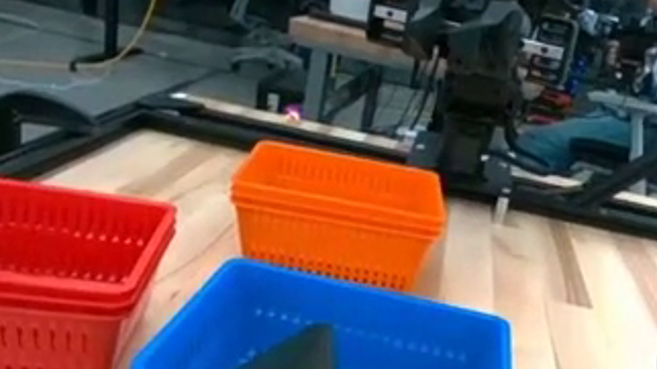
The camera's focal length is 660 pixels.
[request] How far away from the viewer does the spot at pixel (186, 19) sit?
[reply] 447 cm
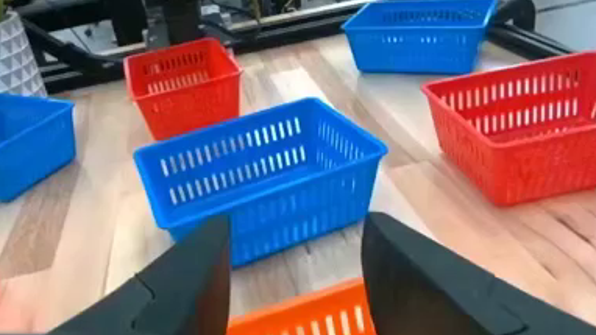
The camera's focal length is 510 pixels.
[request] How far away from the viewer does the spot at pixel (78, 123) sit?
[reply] 54 cm
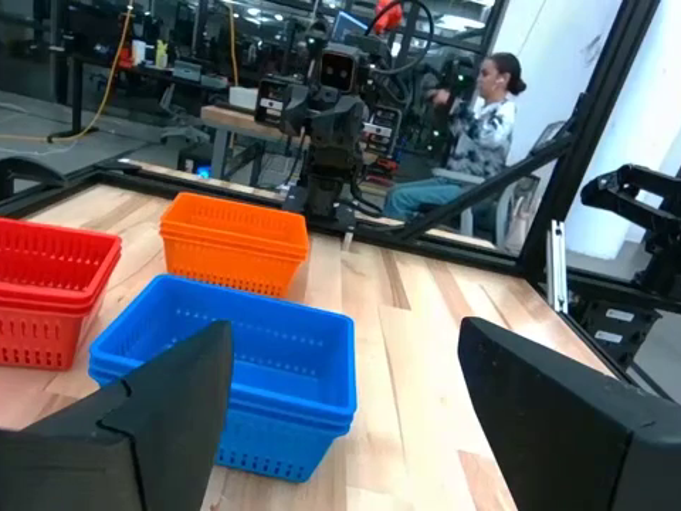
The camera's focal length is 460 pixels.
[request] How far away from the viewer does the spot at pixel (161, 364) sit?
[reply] 8 cm
